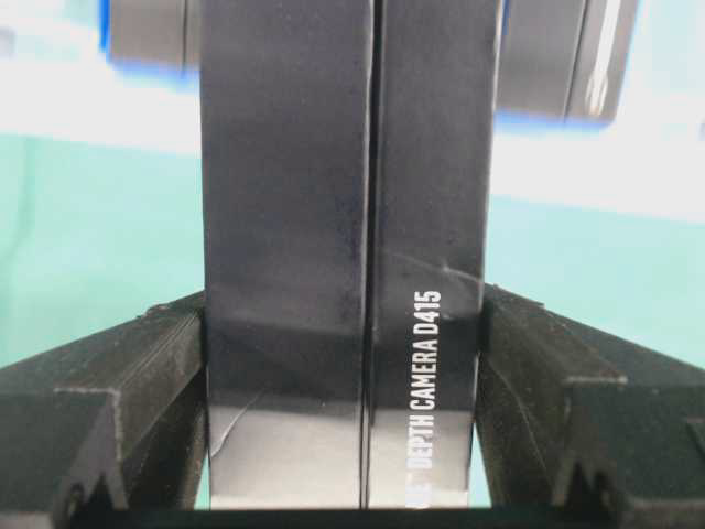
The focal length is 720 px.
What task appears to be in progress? Gripping or picking up a box
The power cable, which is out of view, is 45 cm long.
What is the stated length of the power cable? The stated length of the power cable is 45 cm.
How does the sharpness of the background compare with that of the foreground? The background is noticeably more blurred than the foreground.
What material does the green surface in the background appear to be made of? The material of the green surface cannot be determined with certainty, as it appears only as a smooth, blurred area.
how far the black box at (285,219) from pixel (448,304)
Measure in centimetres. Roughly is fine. Best guess: 3 centimetres.
